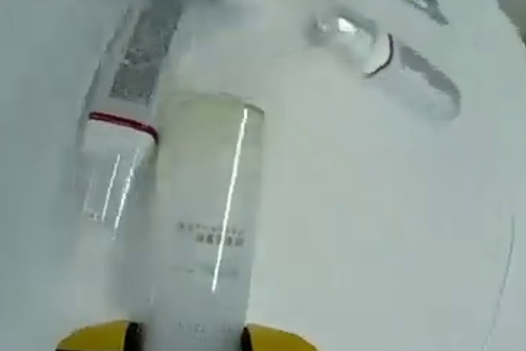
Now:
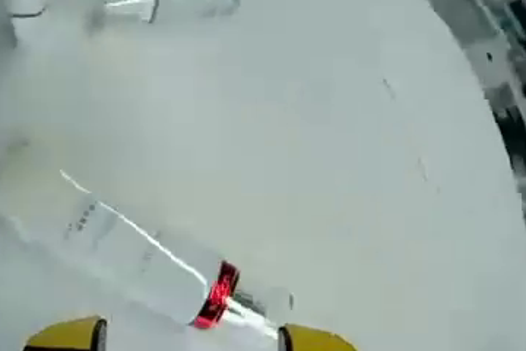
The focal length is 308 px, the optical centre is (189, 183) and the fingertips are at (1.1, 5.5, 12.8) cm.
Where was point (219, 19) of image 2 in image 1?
[432, 117]
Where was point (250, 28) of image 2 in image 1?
[448, 143]
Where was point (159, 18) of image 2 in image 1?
[381, 76]
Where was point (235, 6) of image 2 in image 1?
[453, 115]
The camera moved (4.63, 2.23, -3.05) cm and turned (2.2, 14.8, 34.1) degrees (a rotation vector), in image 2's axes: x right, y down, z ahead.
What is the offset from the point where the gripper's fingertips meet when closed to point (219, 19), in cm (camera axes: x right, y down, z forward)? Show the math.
In image 1: (432, 117)
Lens distortion: too large to triangulate
Depth by eye: about 25.1 cm
Right of the camera: about 2.8 cm
Down from the camera: about -14.8 cm
From the fingertips = (right, down, depth) - fingertips = (2.8, -14.8, 25.1) - (1.1, 5.5, 12.8) = (1.7, -20.3, 12.3) cm
Between the fingers? no
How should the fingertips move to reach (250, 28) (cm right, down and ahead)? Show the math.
In image 1: (448, 143)
Lens distortion: too large to triangulate
Depth by eye: about 26.0 cm
Right of the camera: about 5.7 cm
Down from the camera: about -14.5 cm
From the fingertips = (right, down, depth) - fingertips = (5.7, -14.5, 26.0) - (1.1, 5.5, 12.8) = (4.6, -20.0, 13.2) cm
Between the fingers? no
